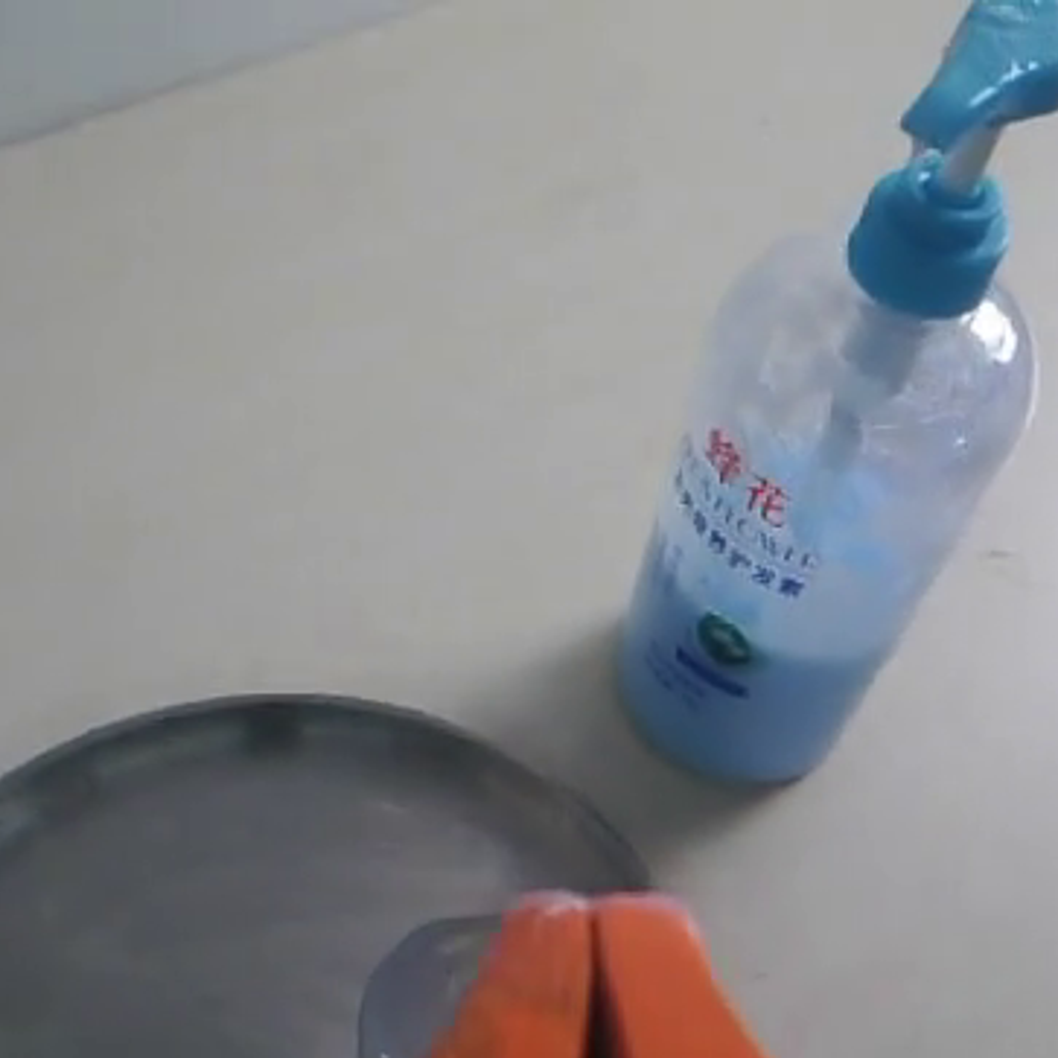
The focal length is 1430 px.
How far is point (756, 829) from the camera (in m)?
0.478
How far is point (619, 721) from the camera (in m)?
0.493
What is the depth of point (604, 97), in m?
0.677
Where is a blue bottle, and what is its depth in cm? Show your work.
Position in the image: (864, 400)
Edges: (729, 293), (1005, 457)
Size in pixels = √((1005 - 729)² + (457 - 293)²) = 321 px
Actual size ≈ 8.2 cm
Distance = focal length · actual size / size in pixels = 1430 · 8.2 / 321 = 36.5 cm
